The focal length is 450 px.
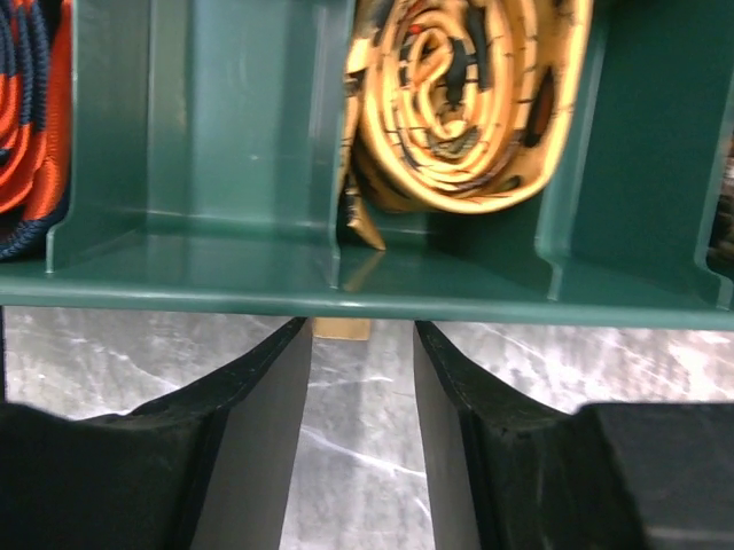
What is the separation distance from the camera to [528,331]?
0.213m

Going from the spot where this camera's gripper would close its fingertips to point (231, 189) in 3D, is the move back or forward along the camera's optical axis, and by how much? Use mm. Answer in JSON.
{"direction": "forward", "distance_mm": 20}

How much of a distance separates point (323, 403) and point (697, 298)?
144 mm

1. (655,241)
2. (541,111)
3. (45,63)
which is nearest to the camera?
(45,63)

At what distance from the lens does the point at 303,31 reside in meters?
0.165

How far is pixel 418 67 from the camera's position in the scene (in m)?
0.131

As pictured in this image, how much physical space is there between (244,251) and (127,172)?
44mm

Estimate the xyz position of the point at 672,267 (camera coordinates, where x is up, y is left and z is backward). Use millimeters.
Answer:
(2, -100, -151)

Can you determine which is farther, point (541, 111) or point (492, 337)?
point (492, 337)

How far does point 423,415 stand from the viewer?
12.0 cm

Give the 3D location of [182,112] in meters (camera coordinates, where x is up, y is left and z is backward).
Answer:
(0.058, 0.069, -0.161)

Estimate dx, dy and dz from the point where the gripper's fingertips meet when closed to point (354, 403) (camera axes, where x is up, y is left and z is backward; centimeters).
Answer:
(-4.0, 0.4, -5.1)

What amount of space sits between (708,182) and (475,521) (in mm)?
133

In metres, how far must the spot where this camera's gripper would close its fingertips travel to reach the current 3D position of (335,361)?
0.051

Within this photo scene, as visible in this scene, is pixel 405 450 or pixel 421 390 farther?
pixel 405 450

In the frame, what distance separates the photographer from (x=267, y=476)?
0.098m

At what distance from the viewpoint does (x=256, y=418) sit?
0.088 meters

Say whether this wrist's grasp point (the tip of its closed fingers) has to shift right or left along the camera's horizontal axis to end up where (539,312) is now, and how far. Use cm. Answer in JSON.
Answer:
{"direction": "right", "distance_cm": 4.4}

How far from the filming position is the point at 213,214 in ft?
0.557

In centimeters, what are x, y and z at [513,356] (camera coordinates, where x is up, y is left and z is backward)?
(-4.0, -6.6, -21.5)

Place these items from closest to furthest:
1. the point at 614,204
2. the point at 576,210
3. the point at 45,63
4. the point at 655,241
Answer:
the point at 45,63, the point at 655,241, the point at 614,204, the point at 576,210

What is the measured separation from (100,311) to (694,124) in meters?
0.219

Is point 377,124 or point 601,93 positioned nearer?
point 377,124

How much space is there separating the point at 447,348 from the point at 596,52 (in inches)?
6.03

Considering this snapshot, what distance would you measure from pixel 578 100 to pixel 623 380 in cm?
14.3

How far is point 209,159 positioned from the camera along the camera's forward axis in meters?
0.166

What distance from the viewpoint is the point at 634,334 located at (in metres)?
0.229
